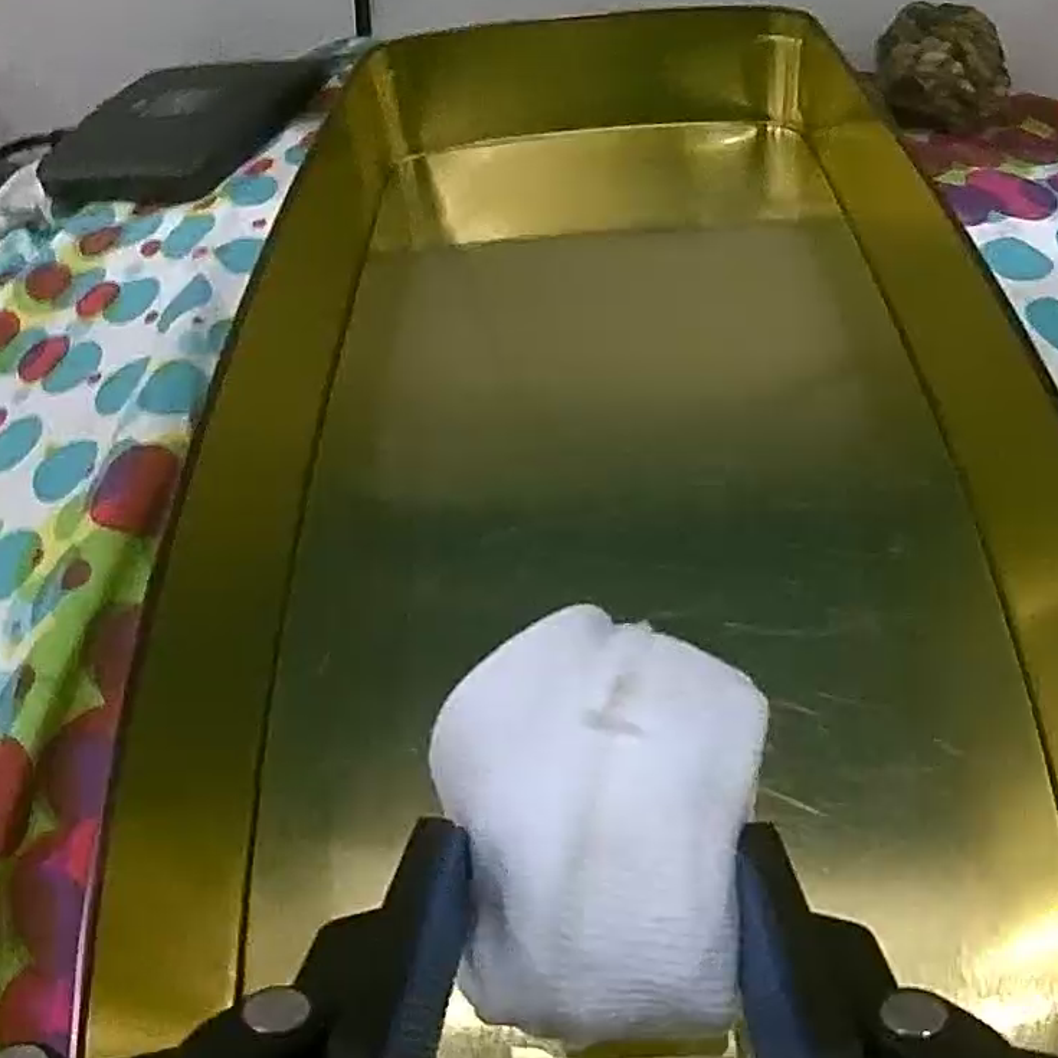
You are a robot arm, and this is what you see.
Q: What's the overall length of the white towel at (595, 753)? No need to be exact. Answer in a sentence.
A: The longest side of the white towel at (595, 753) is approximately 6 cm.
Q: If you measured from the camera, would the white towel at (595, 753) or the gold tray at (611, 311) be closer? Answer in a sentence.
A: Of the white towel at (595, 753) and the gold tray at (611, 311), the one in front from the camera's view is the white towel.
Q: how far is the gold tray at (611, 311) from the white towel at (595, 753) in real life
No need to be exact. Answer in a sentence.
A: The real-world distance between the white towel at (595, 753) and the gold tray at (611, 311) is approximately 16 cm.
